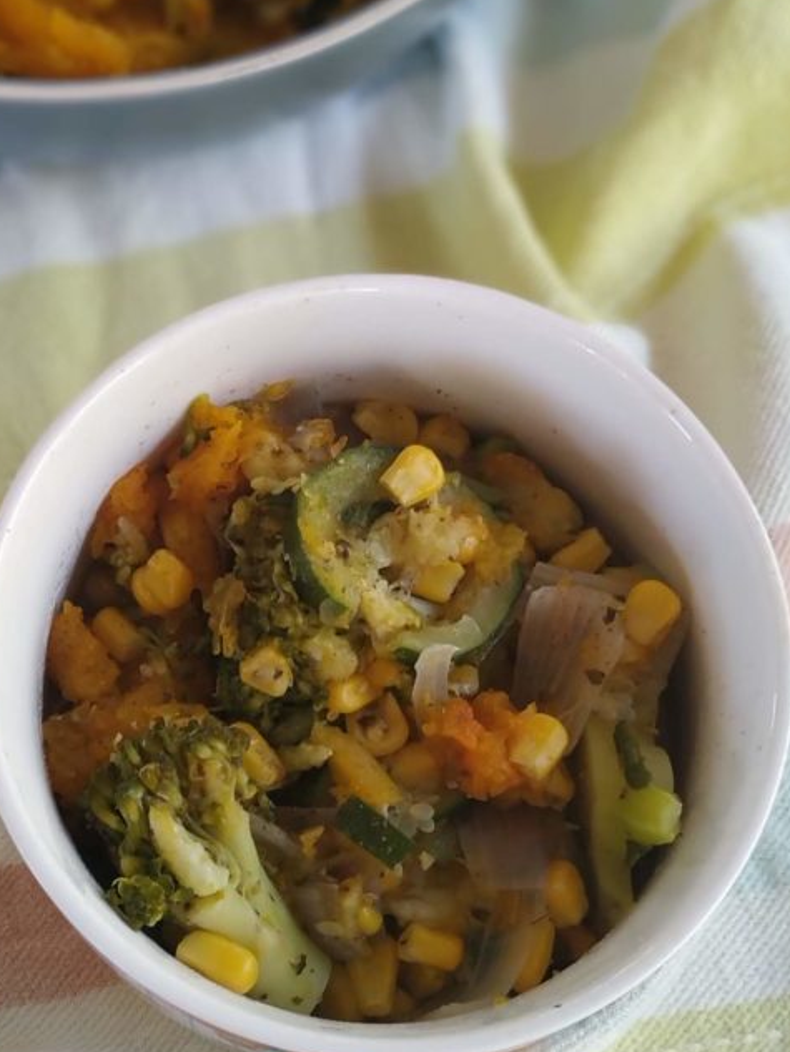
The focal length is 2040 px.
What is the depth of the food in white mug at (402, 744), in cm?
29.6
